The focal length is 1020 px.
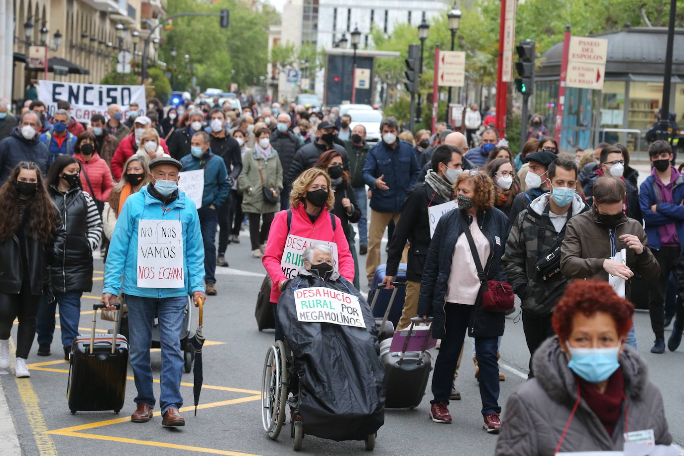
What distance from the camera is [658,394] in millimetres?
3482

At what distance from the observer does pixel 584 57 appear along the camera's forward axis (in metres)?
16.8

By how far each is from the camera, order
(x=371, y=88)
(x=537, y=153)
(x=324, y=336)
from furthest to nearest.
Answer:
1. (x=371, y=88)
2. (x=537, y=153)
3. (x=324, y=336)

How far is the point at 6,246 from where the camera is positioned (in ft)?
27.1

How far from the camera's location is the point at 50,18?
5753 centimetres

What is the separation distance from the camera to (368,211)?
22.7m

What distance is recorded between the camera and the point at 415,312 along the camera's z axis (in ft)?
27.7

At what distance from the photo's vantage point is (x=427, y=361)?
7445 mm

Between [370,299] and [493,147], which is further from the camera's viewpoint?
[493,147]

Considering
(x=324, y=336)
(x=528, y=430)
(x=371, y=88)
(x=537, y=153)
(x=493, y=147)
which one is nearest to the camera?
(x=528, y=430)

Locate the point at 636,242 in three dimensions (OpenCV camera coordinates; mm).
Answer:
(1854, 92, 6449)

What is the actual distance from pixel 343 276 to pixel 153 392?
1803 millimetres

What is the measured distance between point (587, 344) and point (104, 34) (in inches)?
2930

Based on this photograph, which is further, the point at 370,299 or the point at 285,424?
the point at 370,299

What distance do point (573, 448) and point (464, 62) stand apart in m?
24.9

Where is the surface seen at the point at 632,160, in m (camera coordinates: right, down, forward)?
(10.09, -2.36, 35.50)

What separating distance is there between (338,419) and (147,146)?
21.4ft

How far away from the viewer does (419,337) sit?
24.3ft

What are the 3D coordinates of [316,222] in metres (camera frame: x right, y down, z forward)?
(-0.19, -0.04, 7.43)

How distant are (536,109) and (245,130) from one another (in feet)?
87.1

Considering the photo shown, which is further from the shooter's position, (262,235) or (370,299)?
(262,235)

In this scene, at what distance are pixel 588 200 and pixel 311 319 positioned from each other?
224 inches

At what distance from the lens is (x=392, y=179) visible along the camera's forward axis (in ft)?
43.3
